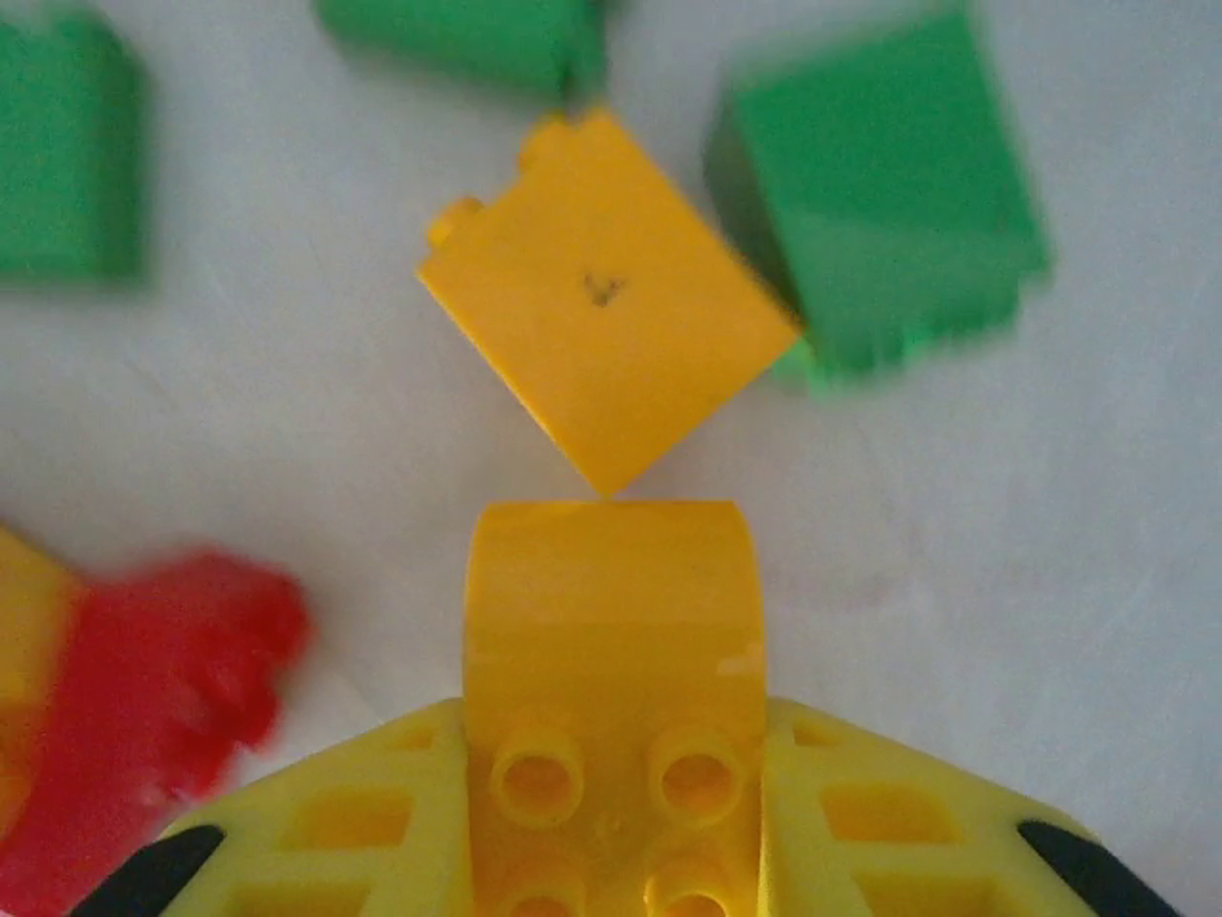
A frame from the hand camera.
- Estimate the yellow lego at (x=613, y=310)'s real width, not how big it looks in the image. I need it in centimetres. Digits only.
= 3.7
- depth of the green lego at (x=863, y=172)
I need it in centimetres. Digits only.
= 9.2
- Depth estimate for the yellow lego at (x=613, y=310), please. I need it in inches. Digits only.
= 3.7
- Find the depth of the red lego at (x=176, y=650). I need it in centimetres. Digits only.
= 9.9
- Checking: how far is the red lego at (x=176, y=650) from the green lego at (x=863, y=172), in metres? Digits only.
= 0.108
